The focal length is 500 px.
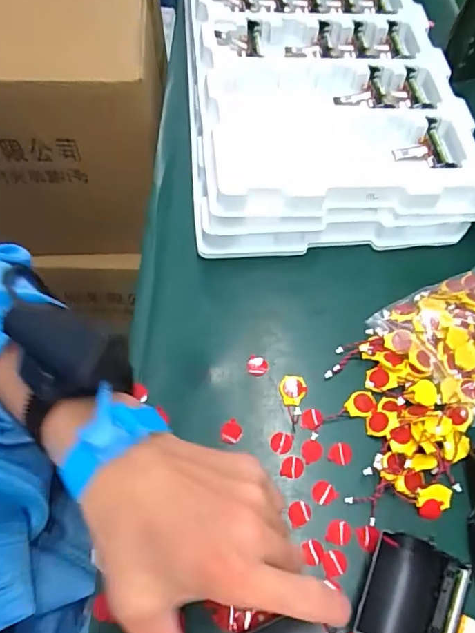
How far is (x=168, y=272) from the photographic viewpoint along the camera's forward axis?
0.440 meters

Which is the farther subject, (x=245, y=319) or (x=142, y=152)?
(x=142, y=152)

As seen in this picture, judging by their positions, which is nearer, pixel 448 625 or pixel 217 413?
pixel 448 625

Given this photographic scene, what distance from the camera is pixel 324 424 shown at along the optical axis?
36.5cm

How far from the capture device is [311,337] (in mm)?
400

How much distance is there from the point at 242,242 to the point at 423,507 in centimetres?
25.3

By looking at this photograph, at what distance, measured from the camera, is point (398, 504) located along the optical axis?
33.6 cm

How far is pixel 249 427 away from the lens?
36.4cm

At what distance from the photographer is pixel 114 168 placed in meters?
0.569

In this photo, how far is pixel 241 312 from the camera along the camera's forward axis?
0.416 metres

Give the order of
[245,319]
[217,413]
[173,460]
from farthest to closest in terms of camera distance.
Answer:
1. [245,319]
2. [217,413]
3. [173,460]

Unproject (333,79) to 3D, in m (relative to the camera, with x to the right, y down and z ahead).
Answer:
(0.093, -0.226, 0.476)

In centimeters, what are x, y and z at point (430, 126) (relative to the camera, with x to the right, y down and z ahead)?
(17.7, -17.3, 44.7)

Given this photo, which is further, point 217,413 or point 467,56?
point 467,56

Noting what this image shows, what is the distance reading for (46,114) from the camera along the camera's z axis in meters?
0.506

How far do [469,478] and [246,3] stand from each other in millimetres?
512

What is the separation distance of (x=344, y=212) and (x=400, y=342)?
0.121m

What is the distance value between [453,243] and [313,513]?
26.9 cm

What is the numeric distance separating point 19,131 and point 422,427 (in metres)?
0.474

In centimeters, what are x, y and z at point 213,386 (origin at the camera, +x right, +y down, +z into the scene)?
(-1.7, 5.5, 38.3)

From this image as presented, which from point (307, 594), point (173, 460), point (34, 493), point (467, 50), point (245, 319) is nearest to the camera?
point (307, 594)

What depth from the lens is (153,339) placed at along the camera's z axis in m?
0.413

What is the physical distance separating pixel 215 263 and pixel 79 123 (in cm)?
21.3
